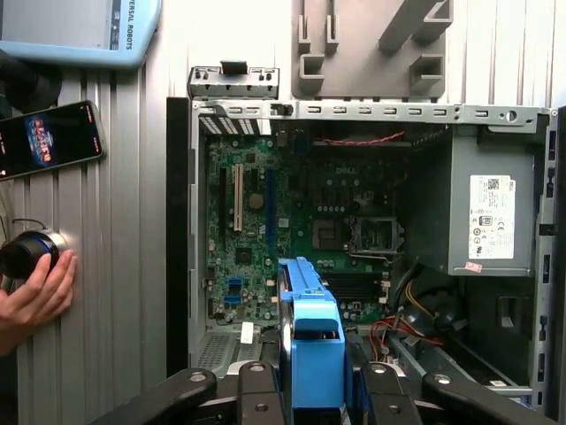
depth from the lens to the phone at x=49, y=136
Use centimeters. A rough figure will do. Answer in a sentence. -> It's about 46 centimetres away.
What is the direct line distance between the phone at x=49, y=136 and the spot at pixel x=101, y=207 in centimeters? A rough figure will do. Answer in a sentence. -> I get 11 centimetres.
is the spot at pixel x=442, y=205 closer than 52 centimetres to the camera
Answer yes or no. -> Yes
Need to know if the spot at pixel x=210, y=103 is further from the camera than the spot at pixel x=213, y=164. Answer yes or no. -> No
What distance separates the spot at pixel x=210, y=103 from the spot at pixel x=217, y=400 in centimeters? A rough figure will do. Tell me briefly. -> Roughly 26 centimetres in a straight line.
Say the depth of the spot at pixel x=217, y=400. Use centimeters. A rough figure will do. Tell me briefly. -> Around 10 centimetres.
